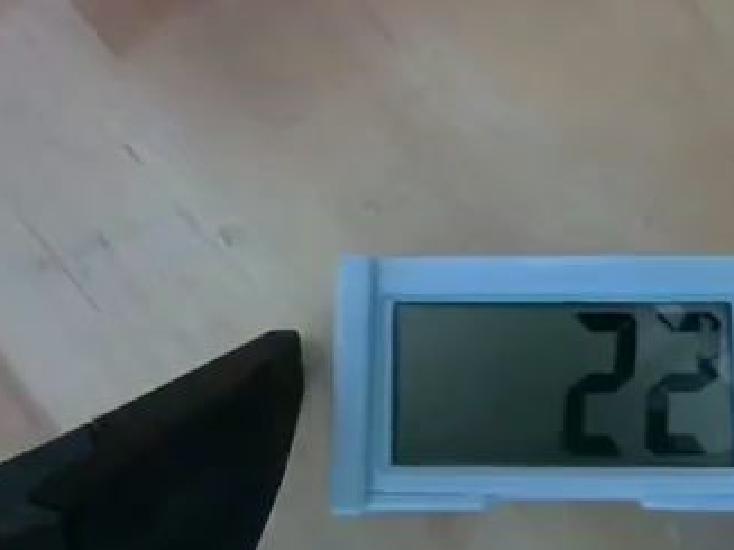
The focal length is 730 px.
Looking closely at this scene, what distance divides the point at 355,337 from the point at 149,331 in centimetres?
3.9

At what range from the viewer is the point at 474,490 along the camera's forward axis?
0.306 ft

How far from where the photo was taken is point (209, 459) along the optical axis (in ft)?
0.274

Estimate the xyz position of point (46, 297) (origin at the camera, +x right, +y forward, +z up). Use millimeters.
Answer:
(-49, 124, -3)

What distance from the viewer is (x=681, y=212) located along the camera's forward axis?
0.345 ft

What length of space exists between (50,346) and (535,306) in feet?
0.249

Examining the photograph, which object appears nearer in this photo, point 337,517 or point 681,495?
point 681,495

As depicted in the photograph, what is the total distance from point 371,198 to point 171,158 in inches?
1.29

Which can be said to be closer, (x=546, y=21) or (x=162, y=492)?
(x=162, y=492)

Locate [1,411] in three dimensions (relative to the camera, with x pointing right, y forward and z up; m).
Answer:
(-0.055, 0.124, -0.021)

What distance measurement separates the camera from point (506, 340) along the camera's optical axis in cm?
9.6

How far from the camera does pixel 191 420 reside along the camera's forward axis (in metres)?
0.080

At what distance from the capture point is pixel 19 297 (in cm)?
12.5

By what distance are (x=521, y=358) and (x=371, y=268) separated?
2.3 cm

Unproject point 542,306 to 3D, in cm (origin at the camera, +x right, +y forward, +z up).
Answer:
(2.3, 9.5, -0.4)

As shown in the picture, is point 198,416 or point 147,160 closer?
point 198,416

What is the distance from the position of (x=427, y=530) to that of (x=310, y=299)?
0.039 metres

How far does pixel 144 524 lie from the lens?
0.073 metres

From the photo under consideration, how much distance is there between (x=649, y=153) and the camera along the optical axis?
4.20 inches

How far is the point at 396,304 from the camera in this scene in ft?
0.325

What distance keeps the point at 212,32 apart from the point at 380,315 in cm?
5.7
